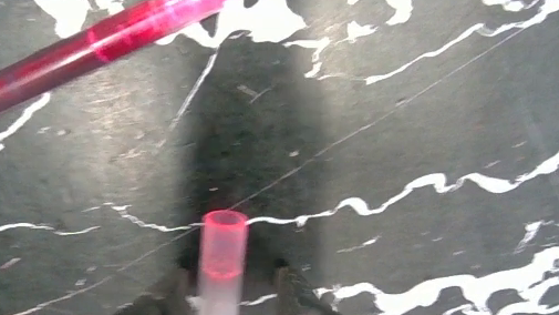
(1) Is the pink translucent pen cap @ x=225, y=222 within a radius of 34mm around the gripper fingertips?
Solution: Yes.
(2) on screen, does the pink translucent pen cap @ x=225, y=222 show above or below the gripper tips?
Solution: Above.
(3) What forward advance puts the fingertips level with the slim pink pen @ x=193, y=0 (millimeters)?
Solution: 32mm.
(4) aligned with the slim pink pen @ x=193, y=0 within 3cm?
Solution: No.
